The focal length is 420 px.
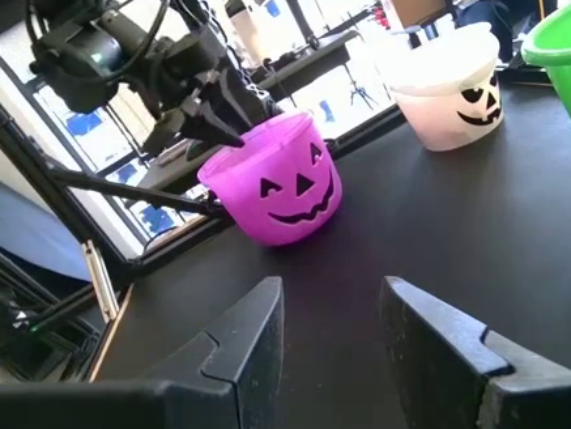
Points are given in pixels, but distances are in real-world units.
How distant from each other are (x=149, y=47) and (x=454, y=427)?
1.625 ft

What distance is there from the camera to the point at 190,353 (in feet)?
0.22

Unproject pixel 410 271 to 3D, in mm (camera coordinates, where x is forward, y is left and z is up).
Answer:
(386, -115, -52)

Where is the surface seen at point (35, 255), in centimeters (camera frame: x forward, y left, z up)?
(278.0, 163.0, -26.9)

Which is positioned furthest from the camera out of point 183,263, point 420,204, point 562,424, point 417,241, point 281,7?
point 281,7

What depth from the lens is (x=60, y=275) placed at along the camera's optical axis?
111.14 inches

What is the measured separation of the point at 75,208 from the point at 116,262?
0.12m

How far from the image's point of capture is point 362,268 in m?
0.43

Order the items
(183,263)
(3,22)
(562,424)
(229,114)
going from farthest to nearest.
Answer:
(3,22)
(183,263)
(229,114)
(562,424)

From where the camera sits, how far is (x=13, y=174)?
10.783 feet

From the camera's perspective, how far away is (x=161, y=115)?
1.637 feet

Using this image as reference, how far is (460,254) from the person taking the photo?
0.37 m

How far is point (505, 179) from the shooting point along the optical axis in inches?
17.00

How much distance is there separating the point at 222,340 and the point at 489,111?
55.6 cm

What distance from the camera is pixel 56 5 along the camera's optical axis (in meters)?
0.44

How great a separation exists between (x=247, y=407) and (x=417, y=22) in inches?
102.61

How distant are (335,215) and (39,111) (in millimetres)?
3596

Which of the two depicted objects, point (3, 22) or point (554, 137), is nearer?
point (554, 137)

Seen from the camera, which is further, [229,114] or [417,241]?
[229,114]

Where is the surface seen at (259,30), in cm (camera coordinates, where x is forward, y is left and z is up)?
(178.4, 10.9, 76.8)

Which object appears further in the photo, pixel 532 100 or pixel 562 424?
pixel 532 100

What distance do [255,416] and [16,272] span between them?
116.12 inches

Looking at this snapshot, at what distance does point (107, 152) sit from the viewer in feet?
11.49
